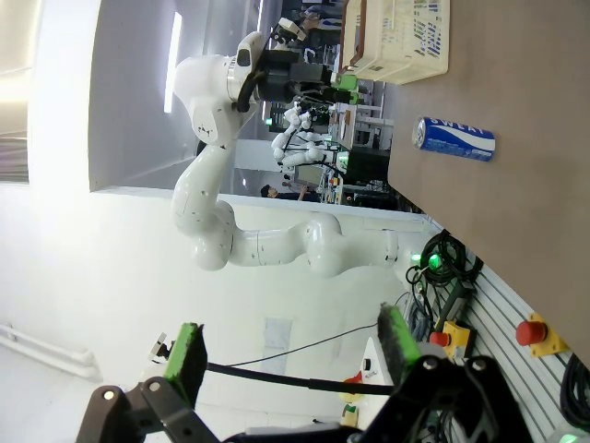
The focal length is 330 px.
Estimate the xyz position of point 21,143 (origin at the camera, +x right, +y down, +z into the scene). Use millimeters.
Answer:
(-2039, -627, 1796)

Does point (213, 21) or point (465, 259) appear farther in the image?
point (213, 21)

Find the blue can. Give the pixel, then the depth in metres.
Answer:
[454,138], 0.459 metres

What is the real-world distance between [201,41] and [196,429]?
3.935 meters

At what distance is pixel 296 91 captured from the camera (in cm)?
52.6

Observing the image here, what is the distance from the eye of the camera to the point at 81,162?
1782 mm

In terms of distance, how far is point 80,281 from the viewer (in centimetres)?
203.8

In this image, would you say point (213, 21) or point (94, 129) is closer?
point (94, 129)

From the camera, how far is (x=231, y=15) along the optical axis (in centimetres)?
375.4

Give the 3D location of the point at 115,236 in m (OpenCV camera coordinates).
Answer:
(-1.165, 0.059, 1.932)

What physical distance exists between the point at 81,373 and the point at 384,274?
262.0 centimetres

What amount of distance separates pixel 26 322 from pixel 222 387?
6.271ft

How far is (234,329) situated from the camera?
2.159 meters

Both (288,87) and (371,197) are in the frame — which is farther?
(371,197)

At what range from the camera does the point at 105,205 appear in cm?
186.9

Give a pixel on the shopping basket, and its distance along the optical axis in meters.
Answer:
(396, 37), 0.603 meters

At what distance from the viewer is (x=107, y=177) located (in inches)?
80.18

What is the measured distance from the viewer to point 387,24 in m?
0.591

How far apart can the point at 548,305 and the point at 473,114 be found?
37.4 cm
